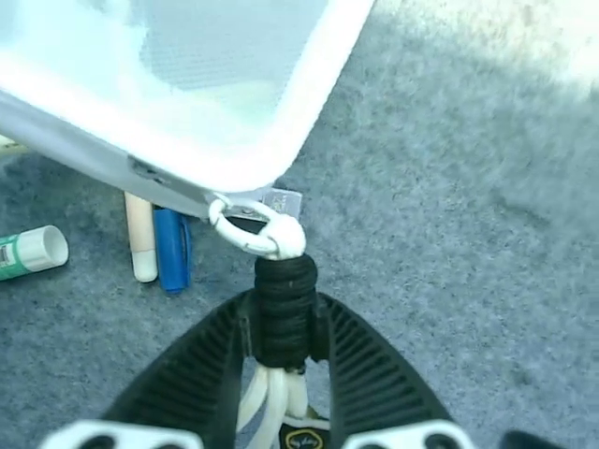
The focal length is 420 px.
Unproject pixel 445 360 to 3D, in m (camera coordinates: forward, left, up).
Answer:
(0.218, -0.070, -0.070)

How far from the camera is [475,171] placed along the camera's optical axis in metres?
0.21

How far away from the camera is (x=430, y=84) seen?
20.8 centimetres

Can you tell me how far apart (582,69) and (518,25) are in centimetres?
3.9

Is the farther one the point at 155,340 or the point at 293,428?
the point at 155,340

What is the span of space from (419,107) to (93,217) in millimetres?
170

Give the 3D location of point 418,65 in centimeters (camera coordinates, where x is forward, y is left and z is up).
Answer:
(20.7, -5.3, 7.8)

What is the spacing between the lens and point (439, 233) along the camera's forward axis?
21.3cm

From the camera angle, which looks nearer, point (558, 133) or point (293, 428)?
point (293, 428)

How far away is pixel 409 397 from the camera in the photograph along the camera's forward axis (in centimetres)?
8.6

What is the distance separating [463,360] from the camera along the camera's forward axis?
0.22 metres

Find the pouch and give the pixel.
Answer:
(188, 75)

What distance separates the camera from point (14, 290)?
210mm

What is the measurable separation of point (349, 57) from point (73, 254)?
167mm

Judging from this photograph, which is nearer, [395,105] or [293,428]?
[293,428]

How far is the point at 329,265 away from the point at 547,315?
0.377ft

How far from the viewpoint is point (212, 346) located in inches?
3.94

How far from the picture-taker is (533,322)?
8.54 inches
